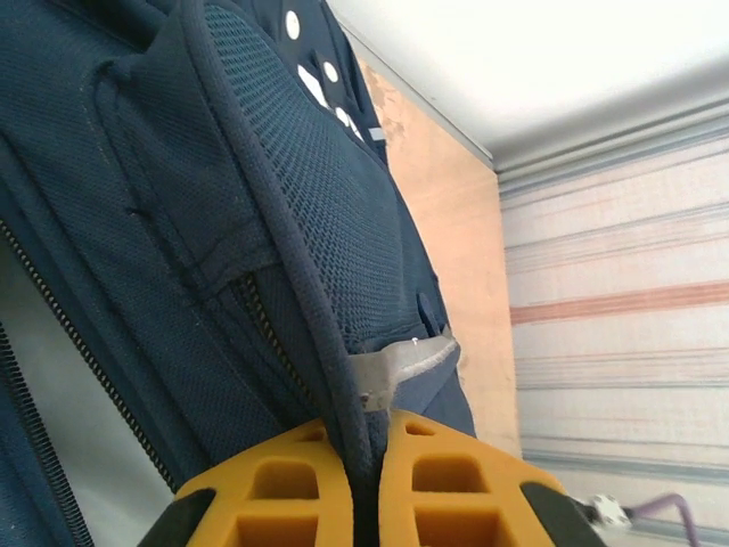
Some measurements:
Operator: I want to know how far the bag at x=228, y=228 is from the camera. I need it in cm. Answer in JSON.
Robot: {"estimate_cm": 7.8}
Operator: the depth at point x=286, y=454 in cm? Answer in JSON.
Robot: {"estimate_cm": 7.3}
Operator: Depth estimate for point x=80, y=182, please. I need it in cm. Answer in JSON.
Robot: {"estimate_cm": 9.1}
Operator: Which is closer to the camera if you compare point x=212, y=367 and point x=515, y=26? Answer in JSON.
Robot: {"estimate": "point x=212, y=367"}
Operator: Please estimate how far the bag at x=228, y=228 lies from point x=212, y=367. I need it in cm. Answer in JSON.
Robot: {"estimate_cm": 2.9}
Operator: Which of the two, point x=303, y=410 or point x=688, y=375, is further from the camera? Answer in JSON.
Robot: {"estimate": "point x=688, y=375"}
